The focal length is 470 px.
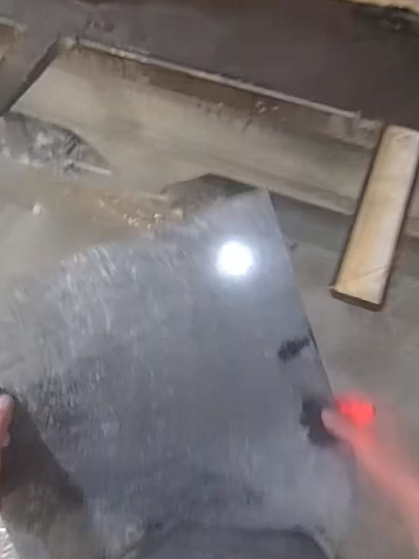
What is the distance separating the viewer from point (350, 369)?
1.621 m

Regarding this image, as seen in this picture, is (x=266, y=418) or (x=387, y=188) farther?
(x=387, y=188)

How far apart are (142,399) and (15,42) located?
3.438ft

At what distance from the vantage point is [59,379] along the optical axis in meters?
0.529

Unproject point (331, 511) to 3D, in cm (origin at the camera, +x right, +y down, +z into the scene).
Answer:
(15.2, 28.9, 58.7)

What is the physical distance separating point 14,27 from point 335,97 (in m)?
0.814

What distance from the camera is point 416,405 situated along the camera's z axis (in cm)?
149.3

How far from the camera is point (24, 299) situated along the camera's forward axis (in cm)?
51.5

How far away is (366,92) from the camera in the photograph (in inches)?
44.12

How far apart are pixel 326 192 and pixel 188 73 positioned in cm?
50.1

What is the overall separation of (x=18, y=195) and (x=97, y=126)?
56.8 centimetres

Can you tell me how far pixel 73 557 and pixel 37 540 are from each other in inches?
1.84

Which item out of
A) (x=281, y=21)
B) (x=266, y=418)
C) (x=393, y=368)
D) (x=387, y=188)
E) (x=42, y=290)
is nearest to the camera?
(x=42, y=290)

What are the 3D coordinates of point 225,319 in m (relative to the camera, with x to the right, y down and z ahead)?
(0.018, 0.047, 0.554)

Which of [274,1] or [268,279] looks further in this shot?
[274,1]

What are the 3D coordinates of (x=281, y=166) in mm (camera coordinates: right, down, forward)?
(207, -324, 1357)

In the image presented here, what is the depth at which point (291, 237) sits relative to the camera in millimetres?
1636

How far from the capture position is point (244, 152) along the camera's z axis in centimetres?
137.0

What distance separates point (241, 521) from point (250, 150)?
3.384 ft

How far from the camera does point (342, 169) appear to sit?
1257 millimetres

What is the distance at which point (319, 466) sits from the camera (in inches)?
22.93

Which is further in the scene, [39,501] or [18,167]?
[18,167]

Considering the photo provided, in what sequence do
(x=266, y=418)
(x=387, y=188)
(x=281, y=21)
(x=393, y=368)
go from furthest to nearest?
(x=393, y=368)
(x=281, y=21)
(x=387, y=188)
(x=266, y=418)
